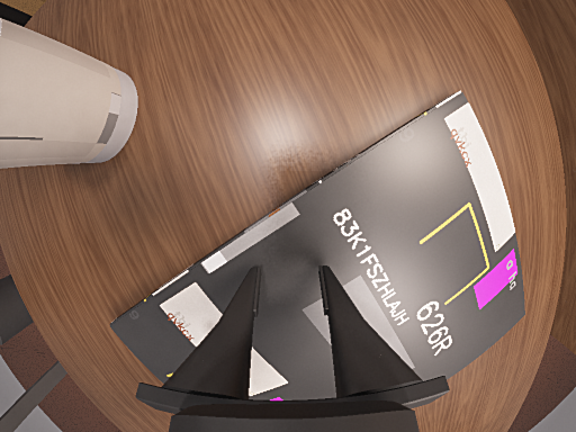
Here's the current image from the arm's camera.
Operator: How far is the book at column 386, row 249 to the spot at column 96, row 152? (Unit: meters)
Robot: 0.146 m
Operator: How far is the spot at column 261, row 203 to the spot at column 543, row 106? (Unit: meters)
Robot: 0.209 m
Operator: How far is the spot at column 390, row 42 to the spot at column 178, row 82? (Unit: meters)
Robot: 0.109 m
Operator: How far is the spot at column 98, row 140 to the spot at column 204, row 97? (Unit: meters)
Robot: 0.055 m
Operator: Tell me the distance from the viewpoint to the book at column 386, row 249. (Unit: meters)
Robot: 0.105 m
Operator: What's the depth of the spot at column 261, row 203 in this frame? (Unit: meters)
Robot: 0.112 m
